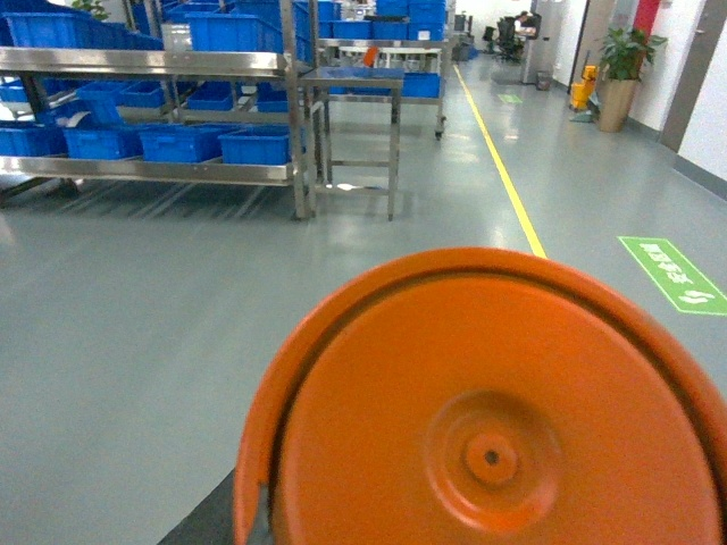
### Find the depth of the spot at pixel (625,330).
Roughly 3.5 inches from the viewpoint.

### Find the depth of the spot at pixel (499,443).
Roughly 3.9 inches from the viewpoint.

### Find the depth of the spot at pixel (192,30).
Roughly 83.7 inches from the viewpoint.

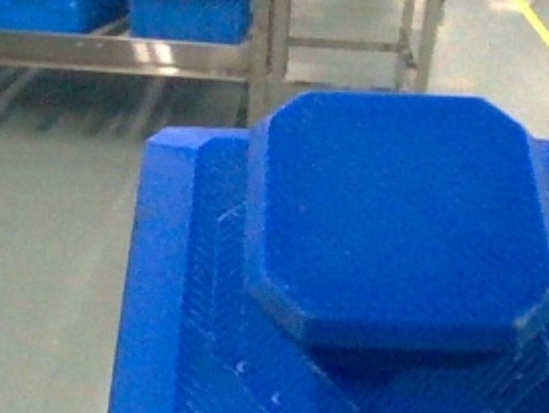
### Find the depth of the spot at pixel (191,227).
Roughly 2.9 inches from the viewpoint.

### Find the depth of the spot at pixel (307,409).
Roughly 2.5 inches from the viewpoint.

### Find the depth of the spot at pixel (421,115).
Roughly 2.8 inches from the viewpoint.

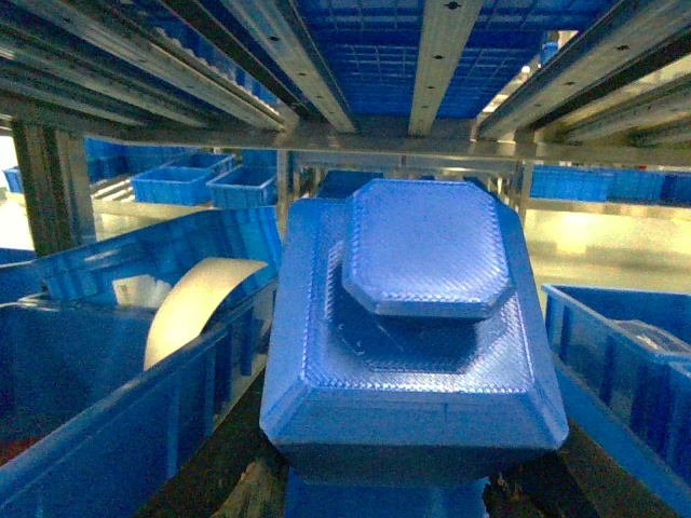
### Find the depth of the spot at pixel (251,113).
Roughly 28.7 inches from the viewpoint.

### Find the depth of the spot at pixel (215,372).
Roughly 24.6 inches from the viewpoint.

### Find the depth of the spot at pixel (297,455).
Roughly 2.7 inches from the viewpoint.

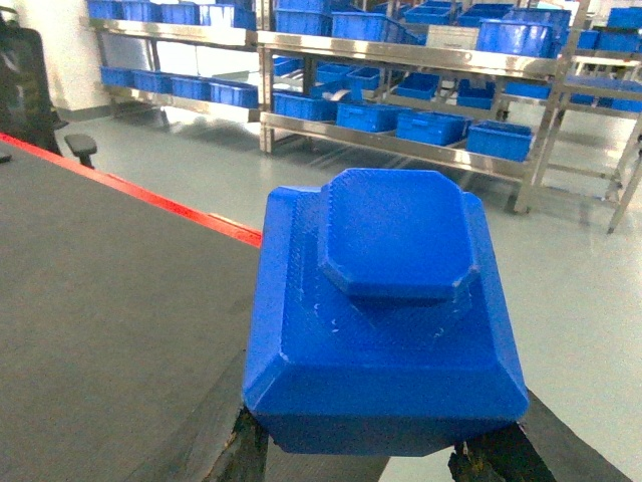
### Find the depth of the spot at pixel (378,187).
Roughly 2.8 inches from the viewpoint.

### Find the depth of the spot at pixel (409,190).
Roughly 2.9 inches from the viewpoint.

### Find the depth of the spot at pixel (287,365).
Roughly 2.4 inches from the viewpoint.

